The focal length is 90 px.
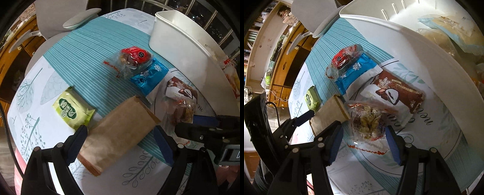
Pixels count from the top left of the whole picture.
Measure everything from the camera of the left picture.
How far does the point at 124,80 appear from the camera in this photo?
0.152 meters

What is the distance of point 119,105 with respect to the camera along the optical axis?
5.12 inches

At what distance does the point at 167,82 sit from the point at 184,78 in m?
0.058

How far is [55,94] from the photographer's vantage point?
0.457ft

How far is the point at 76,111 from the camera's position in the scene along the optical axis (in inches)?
4.62

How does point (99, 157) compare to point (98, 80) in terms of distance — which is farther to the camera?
point (98, 80)

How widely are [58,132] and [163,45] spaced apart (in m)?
0.249

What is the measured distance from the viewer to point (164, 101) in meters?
0.148

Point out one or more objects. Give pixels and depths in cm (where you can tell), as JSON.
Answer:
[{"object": "blue foil packet", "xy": [150, 76], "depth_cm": 13.6}, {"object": "green packet", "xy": [73, 109], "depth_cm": 11.8}, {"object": "brown paper snack packet", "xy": [118, 132], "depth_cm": 11.7}, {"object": "white plastic bin", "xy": [187, 45], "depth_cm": 10.2}, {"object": "grey chair", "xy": [81, 19]}, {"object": "red-and-clear packet", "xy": [132, 58]}]

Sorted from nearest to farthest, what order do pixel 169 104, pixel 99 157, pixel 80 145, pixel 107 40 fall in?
1. pixel 80 145
2. pixel 99 157
3. pixel 169 104
4. pixel 107 40

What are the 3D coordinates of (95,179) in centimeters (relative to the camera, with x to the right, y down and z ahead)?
(-3.9, 12.5, 10.7)

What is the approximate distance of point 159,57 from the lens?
6.86 inches

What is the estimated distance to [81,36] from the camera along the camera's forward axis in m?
0.181

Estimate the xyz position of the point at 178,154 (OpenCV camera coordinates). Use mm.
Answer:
(51, 46, 58)

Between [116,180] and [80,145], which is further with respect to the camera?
[116,180]

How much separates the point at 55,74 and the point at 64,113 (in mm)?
94

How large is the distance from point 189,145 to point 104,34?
31.9 cm

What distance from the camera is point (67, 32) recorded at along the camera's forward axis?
186 millimetres
